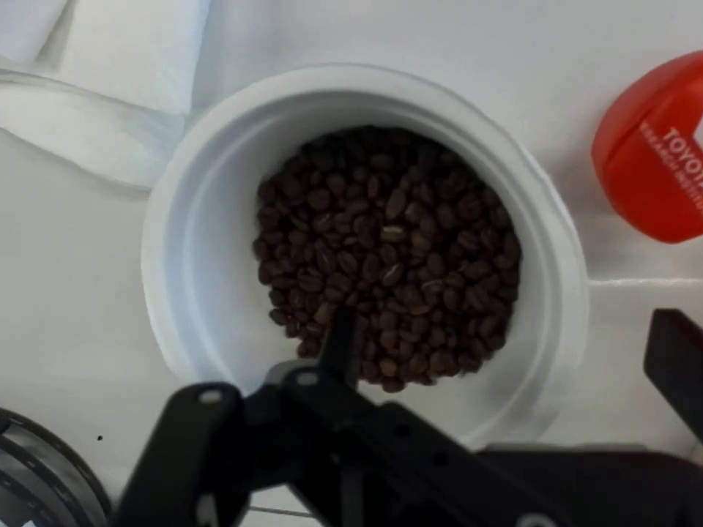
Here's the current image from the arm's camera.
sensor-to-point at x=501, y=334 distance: 19.3 cm.
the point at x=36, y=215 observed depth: 28.1 cm.
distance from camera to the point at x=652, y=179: 14.5 cm.
